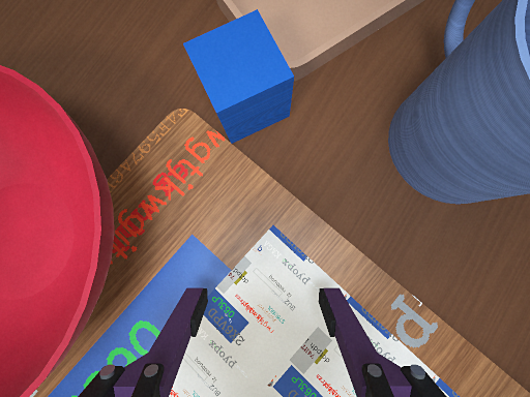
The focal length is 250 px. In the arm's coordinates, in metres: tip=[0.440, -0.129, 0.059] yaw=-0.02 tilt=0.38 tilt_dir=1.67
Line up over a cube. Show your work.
Cube: at (243, 74)
Where the gripper would land: (264, 287)
Offset right in the image: about -0.009 m
Offset up in the image: about 0.118 m
Image right, in the arm's axes = (cos(yaw), sin(yaw)) = (cos(-0.02), sin(-0.02)) = (1.000, -0.020)
Image up, in the arm's axes = (-sin(yaw), cos(yaw)) = (0.020, 1.000)
Move = offset right * image right + offset up * image up = -0.009 * (1.000, -0.020) + 0.118 * (0.020, 1.000) = (-0.007, 0.118) m
Goal = tip + move = (0.440, -0.129) + (-0.007, 0.118) = (0.433, -0.011) m
Distance to move = sqrt((-0.007)^2 + 0.118^2) = 0.118 m
Lined up before the move (within 0.02 m)? 0.118 >= 0.02, so no
